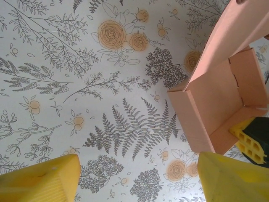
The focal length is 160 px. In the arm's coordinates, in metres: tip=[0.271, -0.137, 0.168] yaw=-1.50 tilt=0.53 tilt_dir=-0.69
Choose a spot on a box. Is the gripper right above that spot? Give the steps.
Box: pixel (218, 113)
Where the gripper would land: (98, 118)
Gap right in the picture: about 0.185 m
Gap up in the picture: about -0.001 m
Picture right, in the arm's axes = (cos(yaw), sin(yaw)) = (cos(-1.50), sin(-1.50)) = (0.071, -0.997)
Picture up, in the arm's axes = (-sin(yaw), cos(yaw)) = (0.997, 0.071)
Move = gap right * picture right + gap up * picture up = 0.185 * (0.071, -0.997) + (-0.001) * (0.997, 0.071) = (0.012, -0.185) m
New position = tip + move = (0.271, -0.137) + (0.012, -0.185) = (0.283, -0.322) m
Distance to move = sqrt(0.012^2 + (-0.185)^2) = 0.185 m
Lined up (within 0.02 m)? 0.185 >= 0.02, so no
